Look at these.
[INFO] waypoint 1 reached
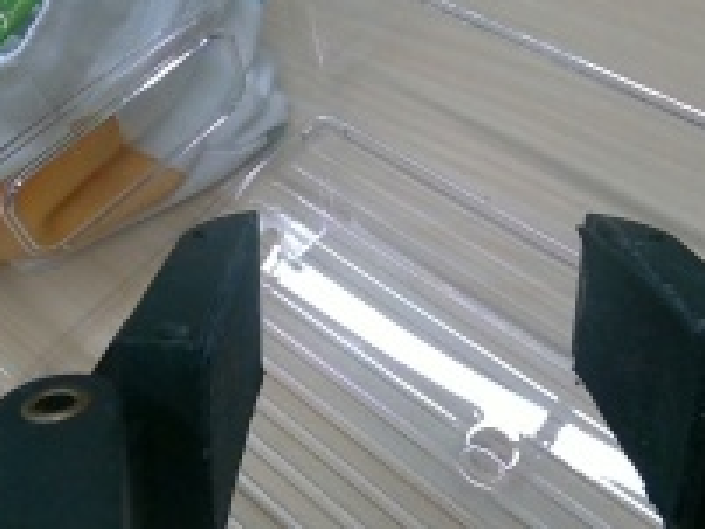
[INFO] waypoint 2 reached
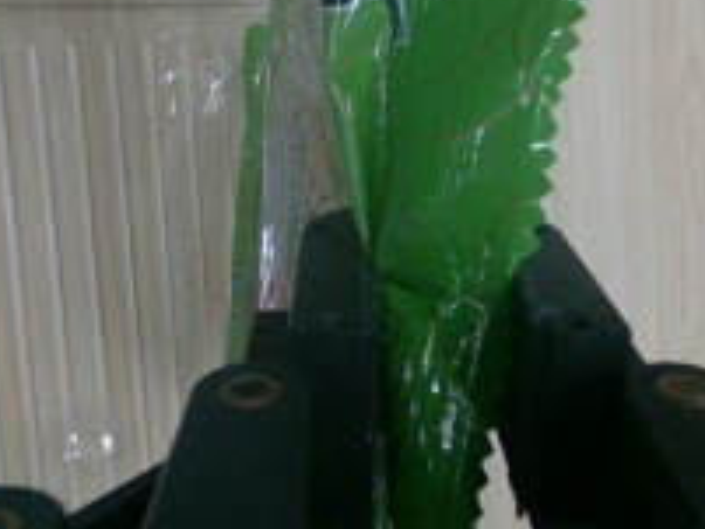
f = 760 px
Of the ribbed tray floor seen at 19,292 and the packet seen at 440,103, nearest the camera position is the packet.
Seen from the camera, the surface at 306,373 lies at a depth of 2.9 inches.
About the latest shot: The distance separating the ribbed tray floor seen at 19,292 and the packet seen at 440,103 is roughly 6.9 inches.
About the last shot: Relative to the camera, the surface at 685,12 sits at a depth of 10.9 inches.
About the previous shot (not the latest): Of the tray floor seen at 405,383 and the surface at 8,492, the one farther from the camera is the tray floor seen at 405,383.
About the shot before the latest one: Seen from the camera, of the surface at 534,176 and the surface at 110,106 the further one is the surface at 534,176.
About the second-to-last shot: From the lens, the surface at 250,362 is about 3.8 inches away.
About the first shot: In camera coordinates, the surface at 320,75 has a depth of 12.2 inches.
